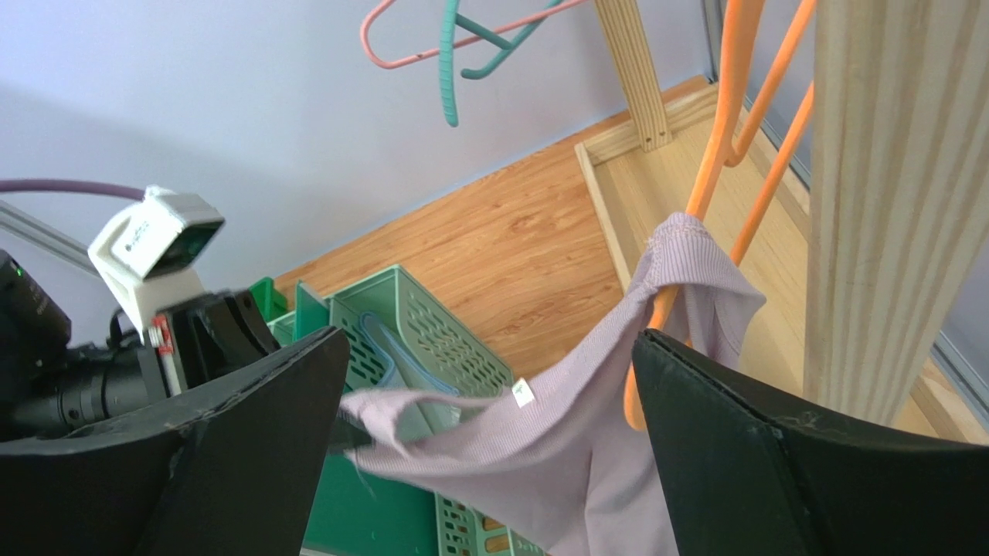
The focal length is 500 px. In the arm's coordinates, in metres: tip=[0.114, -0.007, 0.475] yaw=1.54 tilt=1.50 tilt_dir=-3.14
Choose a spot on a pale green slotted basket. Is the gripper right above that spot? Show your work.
Pale green slotted basket: pixel (479, 384)
Where the gripper would land: (695, 536)
Error right in the picture ≈ -0.188 m
Error up in the picture ≈ 0.155 m
Picture right, in the arm's axes = (cos(yaw), sin(yaw)) = (cos(1.54), sin(1.54)) = (0.031, 1.000)
Picture up, in the arm's axes = (-sin(yaw), cos(yaw)) = (-1.000, 0.031)
Move = error right · picture right + error up · picture up = -0.188 · (0.031, 1.000) + 0.155 · (-1.000, 0.031) = (-0.161, -0.183) m
Goal = tip + move = (0.114, -0.007) + (-0.161, -0.183) = (-0.047, -0.190) m
Length of the move = √((-0.161)² + (-0.183)²) = 0.244 m
Lined up (within 0.02 m)? 0.244 ≥ 0.02, so no
